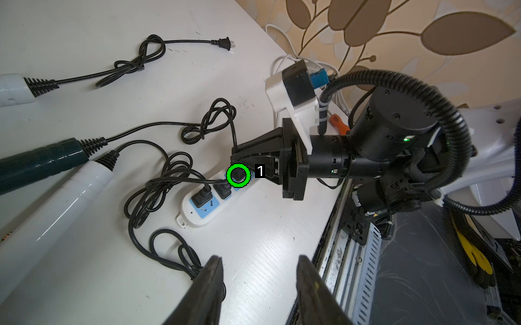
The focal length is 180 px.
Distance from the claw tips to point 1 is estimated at 0.203 m.
